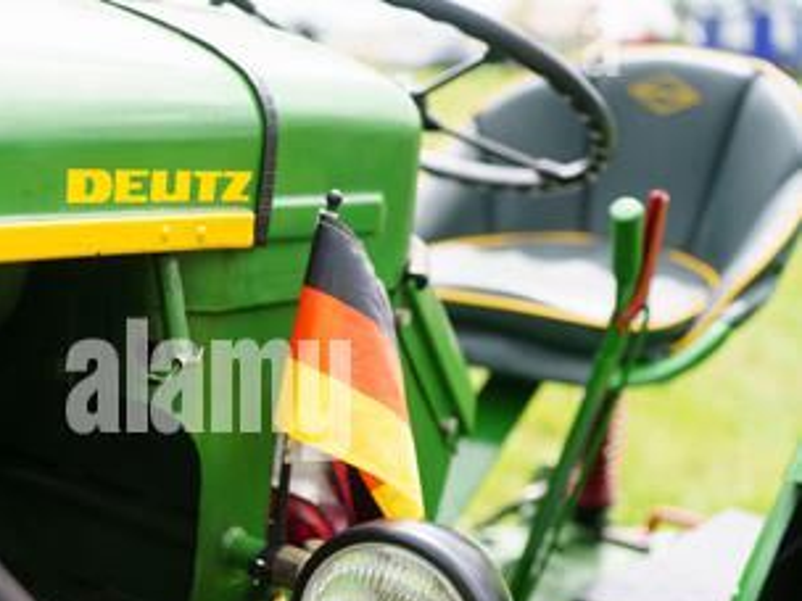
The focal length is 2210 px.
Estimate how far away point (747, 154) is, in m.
2.67
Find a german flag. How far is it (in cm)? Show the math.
Location: (352, 372)
Edge pixels: (320, 214), (386, 515)
Apparent size = √((386 - 320)² + (515 - 214)²) = 308 px
Physical size ≈ 22.6 cm
Depth = focal length × physical size / apparent size = 2210 × 22.6 / 308 = 162.2 cm
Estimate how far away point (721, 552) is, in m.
2.42
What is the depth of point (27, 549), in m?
1.85
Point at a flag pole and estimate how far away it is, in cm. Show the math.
Location: (286, 441)
Edge pixels: (270, 549), (333, 191)
Apparent size = √((333 - 270)² + (549 - 191)²) = 364 px
Physical size ≈ 28.2 cm
Depth = focal length × physical size / apparent size = 2210 × 28.2 / 364 = 171.2 cm
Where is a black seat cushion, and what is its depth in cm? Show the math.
Location: (555, 299)
Edge pixels: (436, 291), (708, 301)
Apparent size = √((708 - 436)² + (301 - 291)²) = 272 px
Physical size ≈ 30.6 cm
Depth = focal length × physical size / apparent size = 2210 × 30.6 / 272 = 248.6 cm
